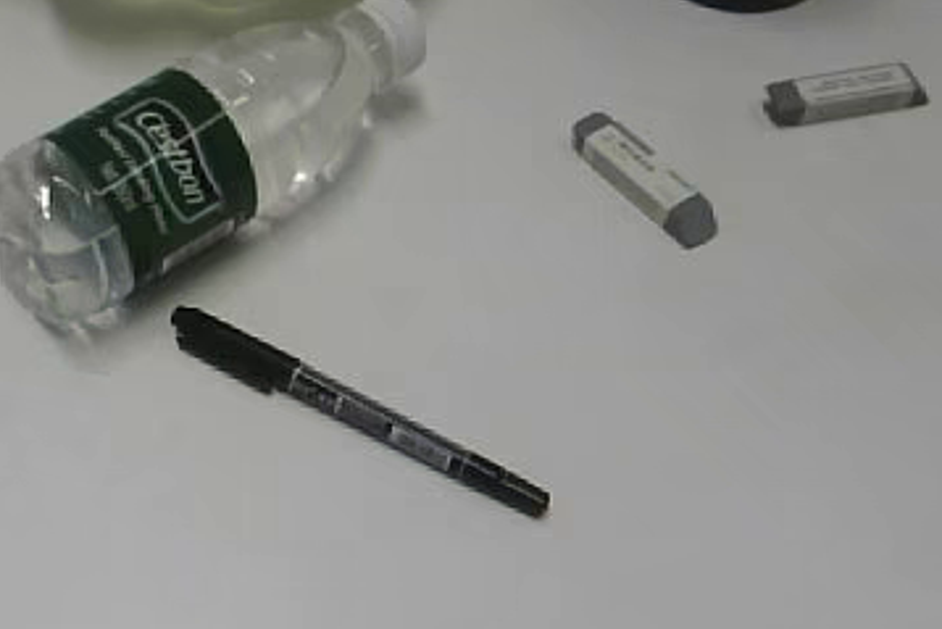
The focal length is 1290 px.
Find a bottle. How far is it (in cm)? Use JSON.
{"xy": [240, 130], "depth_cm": 43.0}
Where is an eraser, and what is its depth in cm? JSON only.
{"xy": [622, 156], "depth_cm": 47.4}
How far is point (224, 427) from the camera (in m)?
0.422
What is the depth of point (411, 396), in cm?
42.8
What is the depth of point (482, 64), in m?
0.518
